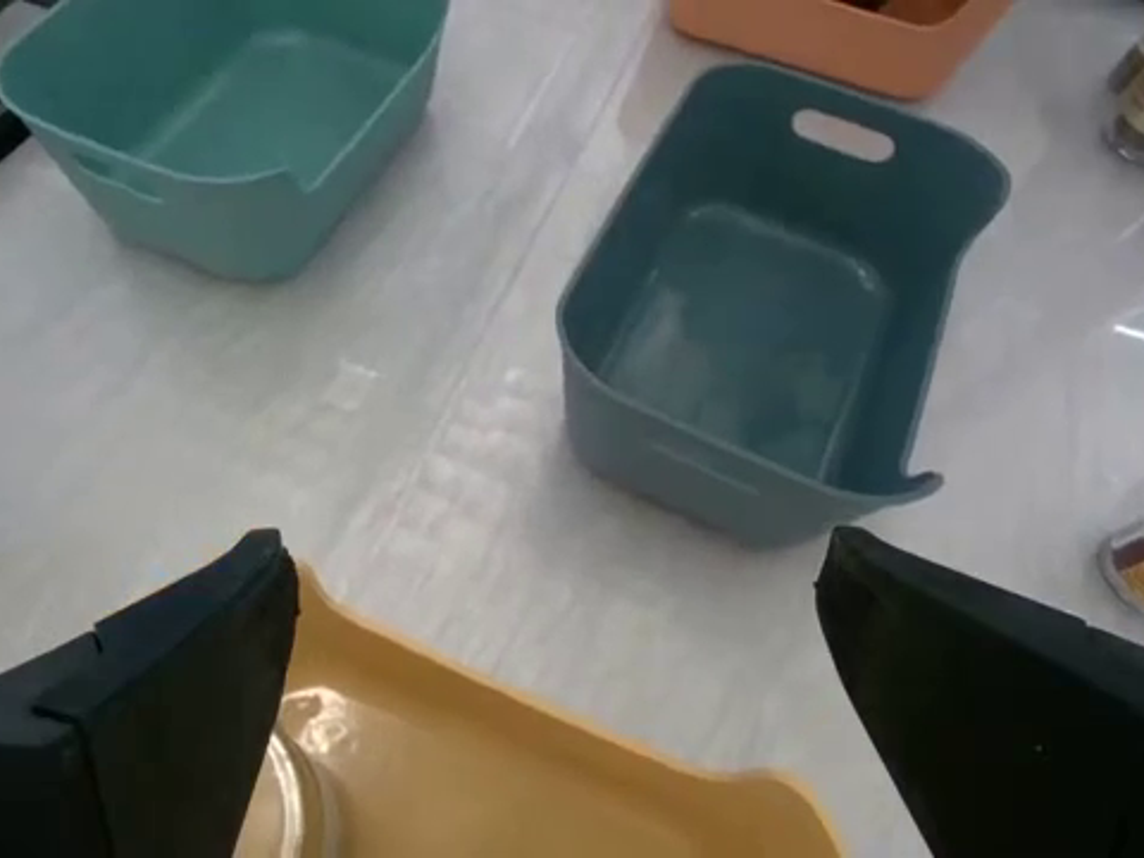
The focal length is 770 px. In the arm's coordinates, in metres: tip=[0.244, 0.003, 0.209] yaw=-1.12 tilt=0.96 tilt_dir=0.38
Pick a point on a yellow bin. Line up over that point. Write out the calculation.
Yellow bin: at (504, 740)
Spot straight below the gripper: (462, 807)
Error right in the picture ≈ 0.013 m
Error up in the picture ≈ 0.020 m
Picture right, in the arm's axes = (cos(yaw), sin(yaw)) = (cos(-1.12), sin(-1.12)) = (0.436, -0.900)
Picture up, in the arm's axes = (-sin(yaw), cos(yaw)) = (0.900, 0.436)
Move = error right * picture right + error up * picture up = 0.013 * (0.436, -0.900) + 0.020 * (0.900, 0.436) = (0.024, -0.003) m
Target = tip + move = (0.244, 0.003) + (0.024, -0.003) = (0.268, 0.000) m
Length of the move = sqrt(0.024^2 + (-0.003)^2) = 0.024 m
Lined up before moving (within 0.02 m)? 0.024 >= 0.02, so no
